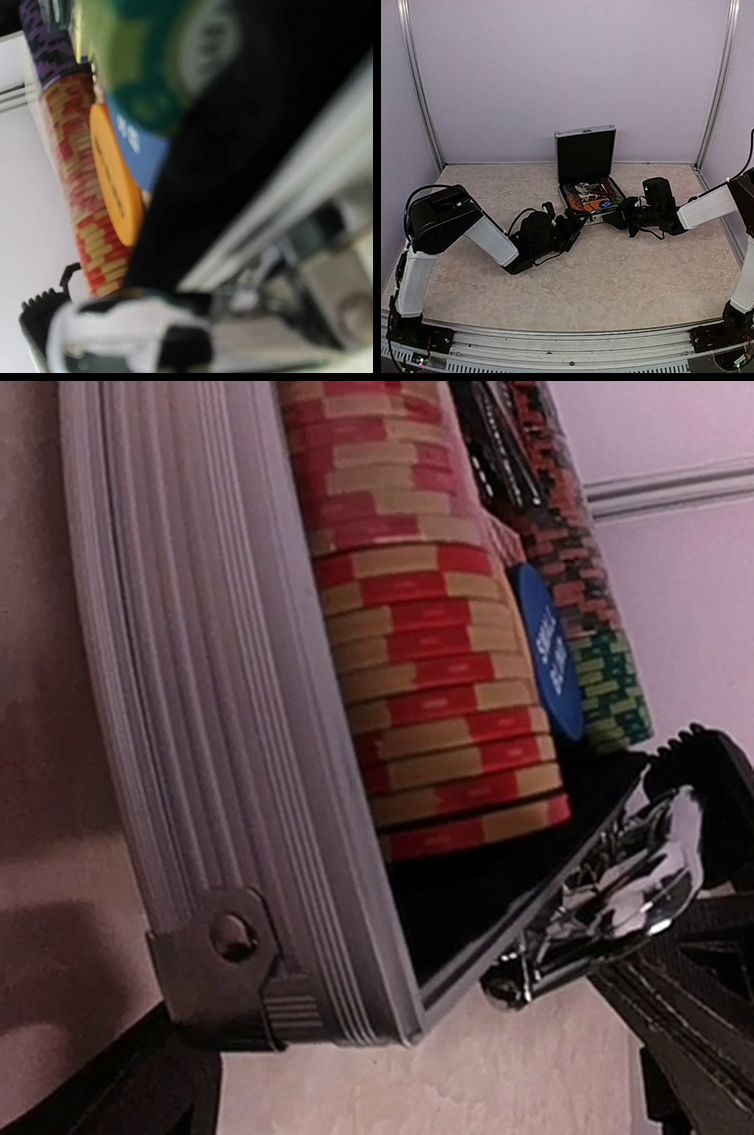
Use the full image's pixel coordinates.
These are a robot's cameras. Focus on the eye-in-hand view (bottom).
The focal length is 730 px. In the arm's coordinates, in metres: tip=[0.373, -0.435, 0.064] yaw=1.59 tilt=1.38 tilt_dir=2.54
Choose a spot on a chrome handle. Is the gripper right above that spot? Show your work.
Chrome handle: pixel (613, 895)
Going straight down, the gripper lands at: (189, 1022)
Offset right in the image ≈ 0.022 m
Offset up in the image ≈ 0.024 m
Image right, in the arm's axes = (cos(yaw), sin(yaw)) = (cos(1.59), sin(1.59)) = (-0.019, 1.000)
Image up, in the arm's axes = (-sin(yaw), cos(yaw)) = (-1.000, -0.019)
Move = offset right × image right + offset up × image up = 0.022 × (-0.019, 1.000) + 0.024 × (-1.000, -0.019) = (-0.024, 0.022) m
Goal = tip + move = (0.373, -0.435) + (-0.024, 0.022) = (0.349, -0.413) m
Length of the move = √((-0.024)² + 0.022²) = 0.033 m
Lined up (within 0.02 m)? 0.033 ≥ 0.02, so no
